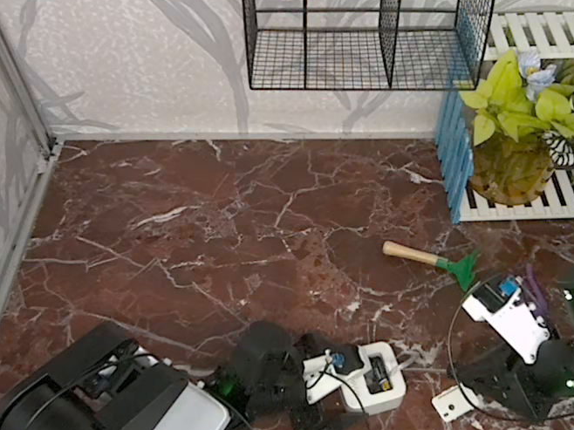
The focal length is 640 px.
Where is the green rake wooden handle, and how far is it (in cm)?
(464, 267), 104.2 cm
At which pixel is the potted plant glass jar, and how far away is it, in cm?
(535, 121), 92.1 cm
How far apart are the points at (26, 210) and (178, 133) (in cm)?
31.2
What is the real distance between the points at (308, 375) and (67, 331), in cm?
41.0
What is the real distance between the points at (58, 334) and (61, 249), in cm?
16.0
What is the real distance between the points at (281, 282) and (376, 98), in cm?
40.7
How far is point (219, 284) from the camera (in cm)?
102.8
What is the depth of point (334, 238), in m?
1.09
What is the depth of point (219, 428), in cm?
67.9
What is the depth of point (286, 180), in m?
1.18
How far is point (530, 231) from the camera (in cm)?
109.5
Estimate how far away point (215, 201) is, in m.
1.14
